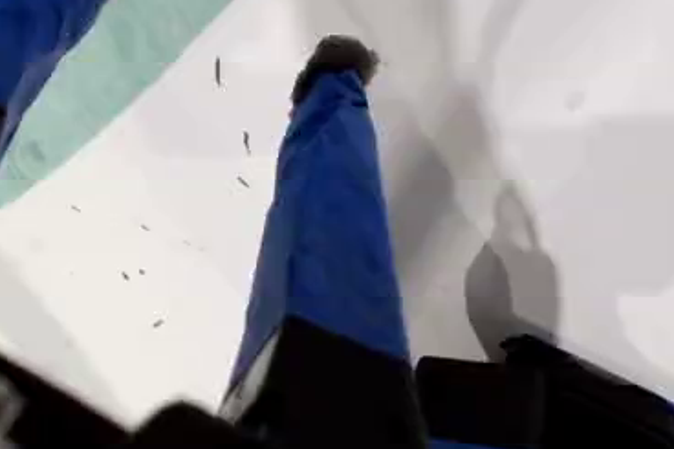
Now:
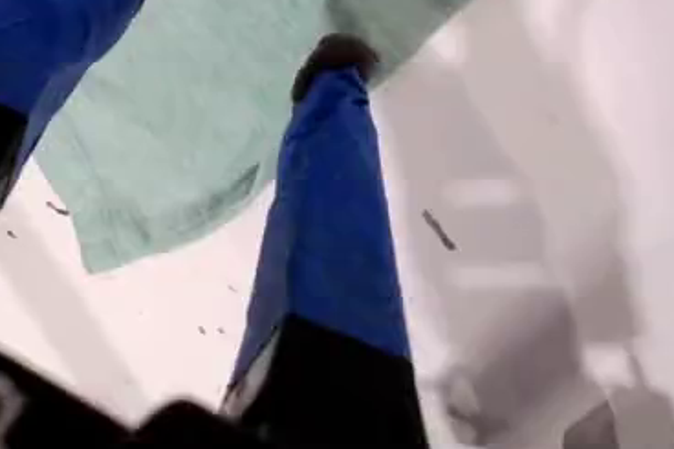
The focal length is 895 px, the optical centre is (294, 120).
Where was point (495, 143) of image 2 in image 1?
[337, 19]
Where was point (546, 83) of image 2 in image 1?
out of view
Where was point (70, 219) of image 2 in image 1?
out of view
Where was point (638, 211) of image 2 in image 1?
[459, 49]
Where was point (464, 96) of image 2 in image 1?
out of view
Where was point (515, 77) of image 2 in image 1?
out of view
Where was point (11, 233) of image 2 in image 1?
out of view
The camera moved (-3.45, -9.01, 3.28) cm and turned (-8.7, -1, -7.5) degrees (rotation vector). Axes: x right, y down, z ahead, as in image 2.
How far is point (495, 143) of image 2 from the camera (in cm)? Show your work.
Same point in image 1: (337, 19)
Lens distortion: small
Without the rotation = (337, 19) rotated by (8.7, 1, 7.5) degrees = (376, -114)
Shift in y = -114 - 143 = -257 px
Pixels from centre = -114 - 120 = -234 px
Depth = (focal length * move down - pixels from centre * move ahead) / shift = (895 * (-9.01) - (-234) * 3.28) / (-257) = (-8063.95 - (-767.52)) / (-257) = -7296.43 / (-257) = 28.4 cm
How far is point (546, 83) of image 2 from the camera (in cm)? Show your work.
Same point in image 1: out of view, so can't triangulate
Estimated depth: about 26.5 cm
